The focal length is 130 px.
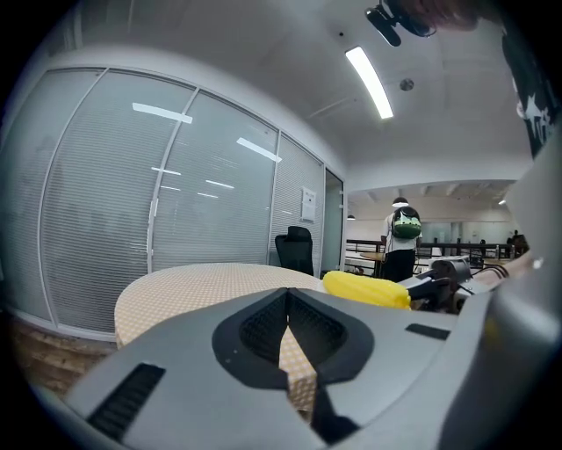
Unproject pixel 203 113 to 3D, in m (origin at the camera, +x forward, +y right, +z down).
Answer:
(0.893, -0.725, -1.015)

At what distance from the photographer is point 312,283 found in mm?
697

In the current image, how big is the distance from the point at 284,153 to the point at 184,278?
1.63 meters

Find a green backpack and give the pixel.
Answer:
(404, 230)

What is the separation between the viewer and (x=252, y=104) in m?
1.23

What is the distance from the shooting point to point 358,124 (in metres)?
2.15

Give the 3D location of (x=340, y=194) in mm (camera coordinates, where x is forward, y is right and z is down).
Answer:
(2783, 1284, -669)

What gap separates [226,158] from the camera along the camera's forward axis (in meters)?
1.08

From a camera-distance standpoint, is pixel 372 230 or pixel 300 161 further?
pixel 372 230

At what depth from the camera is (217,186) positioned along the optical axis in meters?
1.04

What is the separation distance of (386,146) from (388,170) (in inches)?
22.45

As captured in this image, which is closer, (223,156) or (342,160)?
(223,156)

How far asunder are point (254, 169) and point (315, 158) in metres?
1.25

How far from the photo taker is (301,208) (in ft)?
5.80

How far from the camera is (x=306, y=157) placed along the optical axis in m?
1.87

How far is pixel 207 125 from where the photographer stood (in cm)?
93.7

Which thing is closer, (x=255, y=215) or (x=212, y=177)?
(x=212, y=177)

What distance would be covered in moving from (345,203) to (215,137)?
8.862 ft
